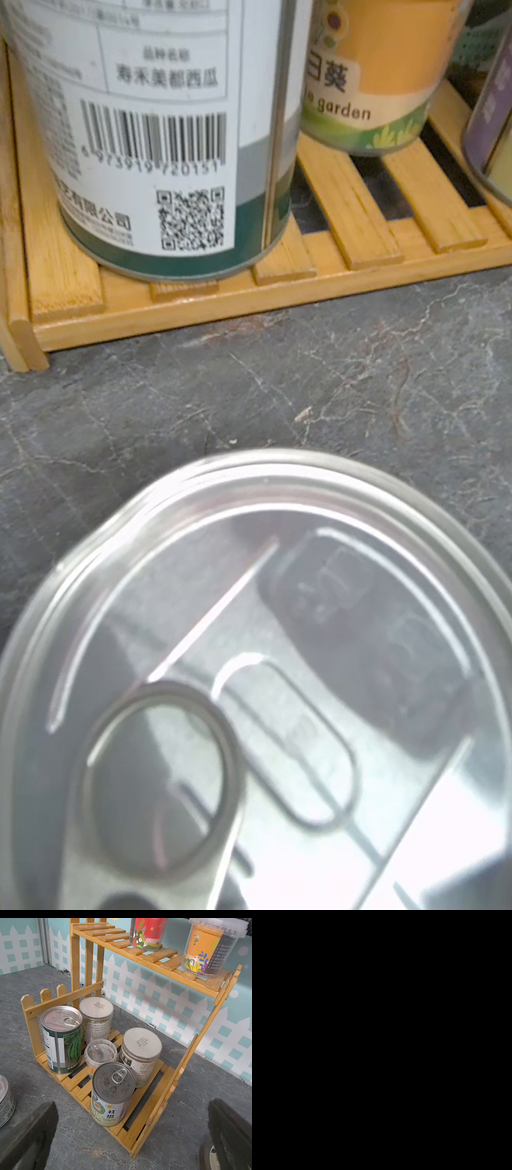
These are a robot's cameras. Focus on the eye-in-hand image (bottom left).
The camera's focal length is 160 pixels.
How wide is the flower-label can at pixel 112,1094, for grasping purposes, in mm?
Somewhere near 66 millimetres.
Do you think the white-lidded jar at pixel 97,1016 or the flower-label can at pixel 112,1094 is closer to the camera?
The flower-label can, I think.
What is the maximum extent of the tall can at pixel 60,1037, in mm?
Probably 139 millimetres.
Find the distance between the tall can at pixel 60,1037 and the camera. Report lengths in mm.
Depth: 297 millimetres.
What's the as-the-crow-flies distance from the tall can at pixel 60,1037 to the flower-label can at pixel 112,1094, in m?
Best guess: 0.133 metres.
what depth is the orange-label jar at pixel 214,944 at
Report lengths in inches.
7.6 inches from the camera.
